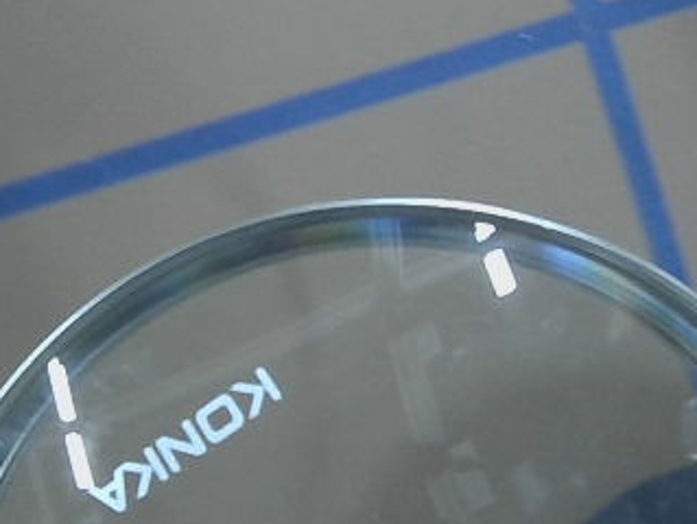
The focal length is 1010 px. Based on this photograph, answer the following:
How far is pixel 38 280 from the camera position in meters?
0.32

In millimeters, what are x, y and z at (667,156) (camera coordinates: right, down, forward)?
(106, -35, 342)

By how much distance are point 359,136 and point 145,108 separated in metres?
0.07

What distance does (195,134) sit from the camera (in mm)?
328

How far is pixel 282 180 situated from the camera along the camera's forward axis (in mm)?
330

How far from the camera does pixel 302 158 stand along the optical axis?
0.33 m

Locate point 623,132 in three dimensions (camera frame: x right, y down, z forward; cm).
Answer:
(9.2, -4.3, 34.1)

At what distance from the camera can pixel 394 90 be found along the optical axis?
13.14 inches

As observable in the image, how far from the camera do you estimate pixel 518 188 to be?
0.34m

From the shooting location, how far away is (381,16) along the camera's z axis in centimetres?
33.4

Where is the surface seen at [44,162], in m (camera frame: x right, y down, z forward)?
(-0.097, -0.032, 0.323)

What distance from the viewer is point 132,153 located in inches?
12.82

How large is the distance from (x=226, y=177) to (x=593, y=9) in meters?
0.13

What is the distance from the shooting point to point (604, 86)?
341 millimetres
